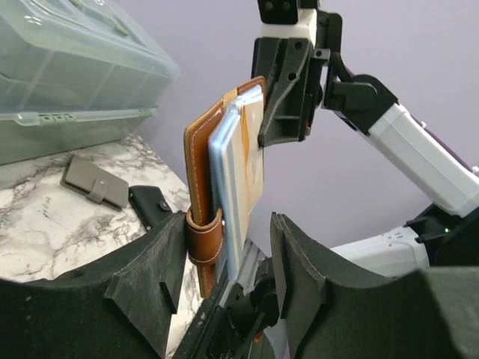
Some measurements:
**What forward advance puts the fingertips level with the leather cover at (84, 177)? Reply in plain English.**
Along the tool axis, the leather cover at (84, 177) sits beyond the tool tip by 22.4 centimeters.

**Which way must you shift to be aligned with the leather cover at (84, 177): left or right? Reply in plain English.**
Relative to the end effector, the leather cover at (84, 177) falls on the left.

